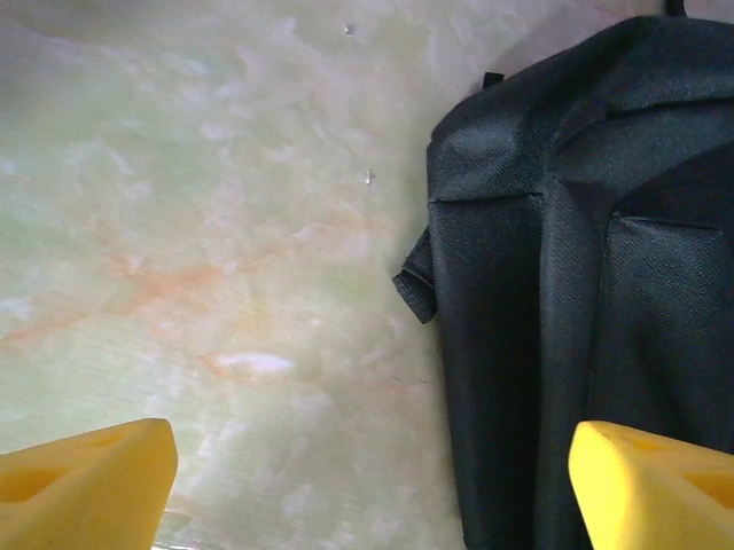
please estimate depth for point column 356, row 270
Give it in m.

0.194 metres

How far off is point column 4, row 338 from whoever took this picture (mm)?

135 millimetres

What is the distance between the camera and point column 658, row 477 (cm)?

6.7 centimetres

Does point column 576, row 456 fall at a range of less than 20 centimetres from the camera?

yes

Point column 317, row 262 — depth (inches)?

7.3 inches

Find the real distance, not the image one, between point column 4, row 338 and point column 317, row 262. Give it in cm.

10.5 centimetres

